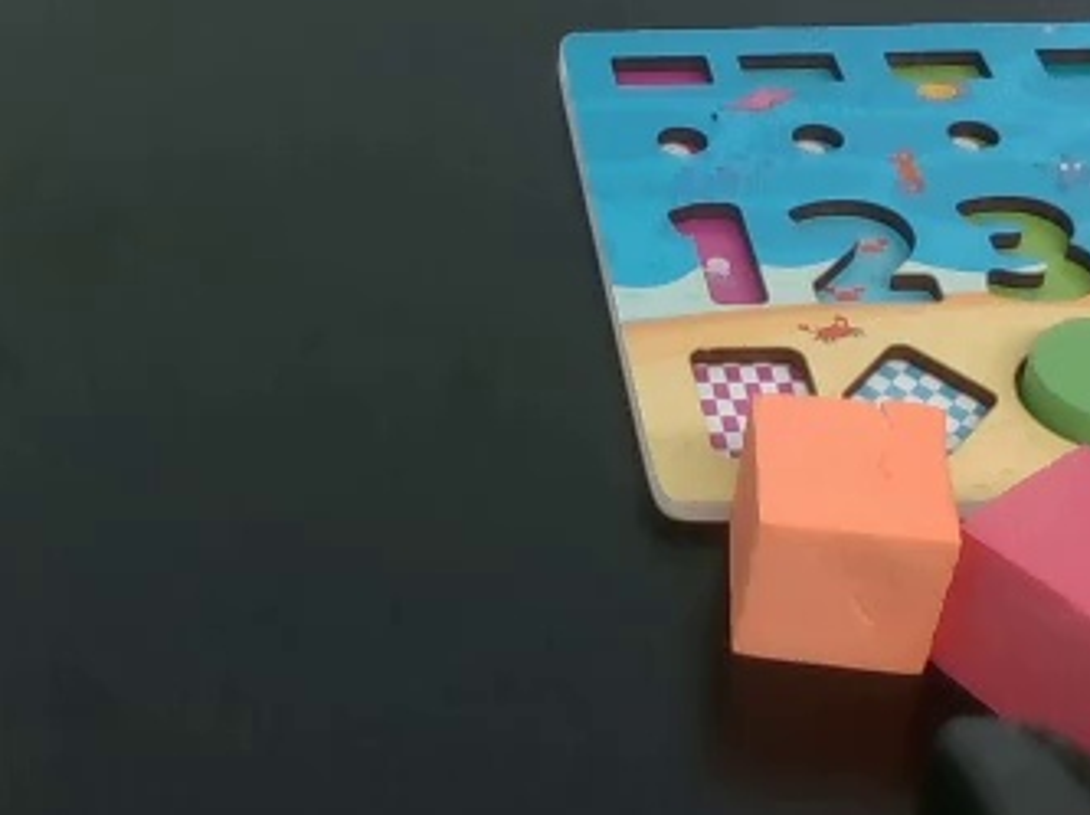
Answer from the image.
How wide is the orange cube at x=846, y=518 from the gripper's point of view? -> From the image, the width of the orange cube at x=846, y=518 is estimated at 3.3 cm.
